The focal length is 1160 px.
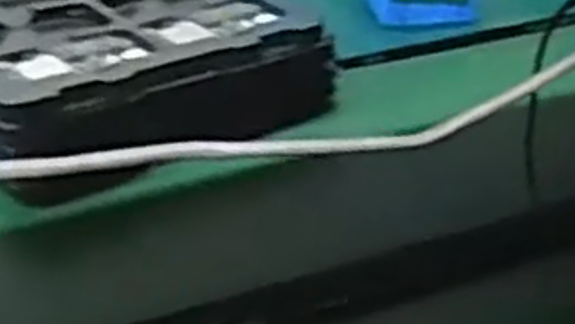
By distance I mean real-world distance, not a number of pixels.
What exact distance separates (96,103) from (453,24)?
45.8 cm

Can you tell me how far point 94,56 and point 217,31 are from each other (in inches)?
4.76

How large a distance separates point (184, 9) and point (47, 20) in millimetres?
130

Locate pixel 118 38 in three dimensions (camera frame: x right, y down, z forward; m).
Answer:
(-0.155, -0.113, 1.084)

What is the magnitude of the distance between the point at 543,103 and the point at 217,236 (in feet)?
1.144

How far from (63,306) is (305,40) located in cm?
33.9

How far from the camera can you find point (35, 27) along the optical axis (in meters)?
1.124

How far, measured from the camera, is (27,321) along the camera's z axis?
1.110 metres

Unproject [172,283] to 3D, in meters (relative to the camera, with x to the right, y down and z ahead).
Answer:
(-0.110, 0.117, 1.128)

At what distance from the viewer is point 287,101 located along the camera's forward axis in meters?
1.086

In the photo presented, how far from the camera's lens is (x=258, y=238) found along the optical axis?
1.123 m

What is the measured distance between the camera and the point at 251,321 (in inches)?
34.50

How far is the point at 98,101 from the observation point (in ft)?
3.223

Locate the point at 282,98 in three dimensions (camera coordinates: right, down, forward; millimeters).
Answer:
(-5, -59, 1082)

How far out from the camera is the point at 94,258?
1.106 m

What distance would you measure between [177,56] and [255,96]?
78 millimetres

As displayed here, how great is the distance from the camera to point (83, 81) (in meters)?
0.989

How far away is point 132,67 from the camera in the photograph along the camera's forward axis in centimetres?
102.6
